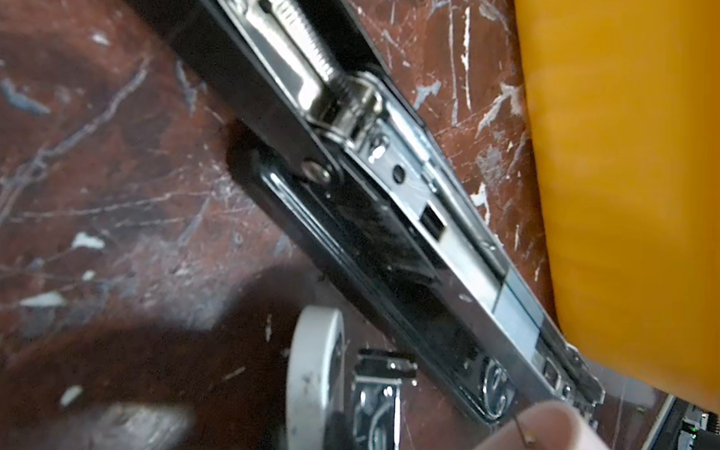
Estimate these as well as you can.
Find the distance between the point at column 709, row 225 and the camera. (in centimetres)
Approx. 15 cm
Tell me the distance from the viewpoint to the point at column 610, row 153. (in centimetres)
Approx. 16 cm
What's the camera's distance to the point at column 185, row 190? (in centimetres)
Approx. 9 cm
